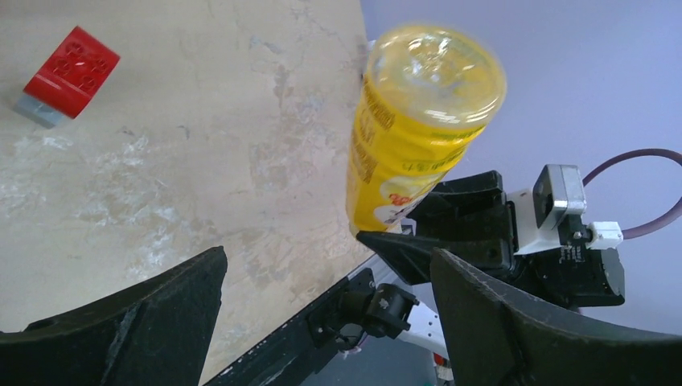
need to line the fingers up with the yellow bottle @ (418, 137), which way, left or right?
Right.
fingertips to the yellow bottle @ (418, 137), forward component along the gripper's axis only? Roughly is fine.
5 centimetres.
